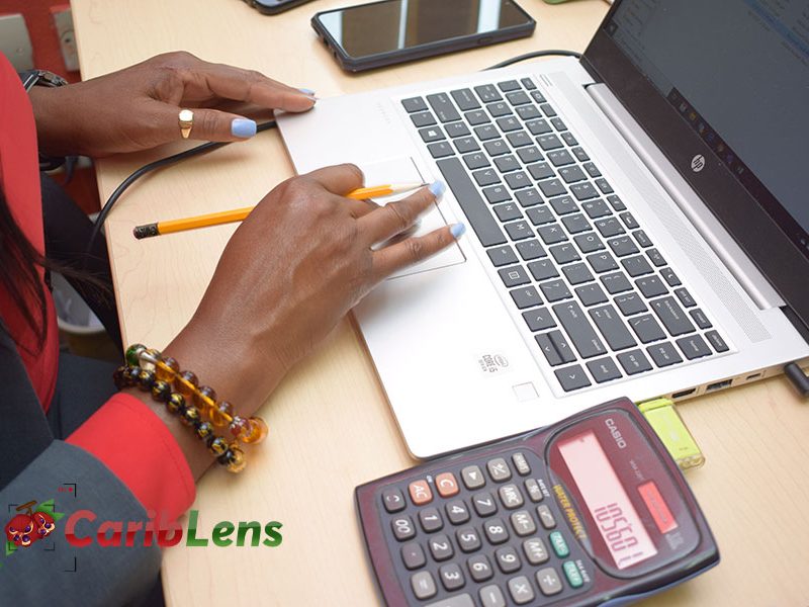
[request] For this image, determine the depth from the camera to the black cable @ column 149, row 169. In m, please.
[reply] 0.787 metres
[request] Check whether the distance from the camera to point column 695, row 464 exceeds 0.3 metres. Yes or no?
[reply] yes
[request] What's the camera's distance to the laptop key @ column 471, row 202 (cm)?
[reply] 76.0 centimetres
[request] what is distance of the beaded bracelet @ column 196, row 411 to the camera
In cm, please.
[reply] 64.2 centimetres
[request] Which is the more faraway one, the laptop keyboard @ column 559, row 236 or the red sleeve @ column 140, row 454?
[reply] the laptop keyboard
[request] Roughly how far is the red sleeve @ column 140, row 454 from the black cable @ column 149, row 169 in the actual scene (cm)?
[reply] 23.9 centimetres
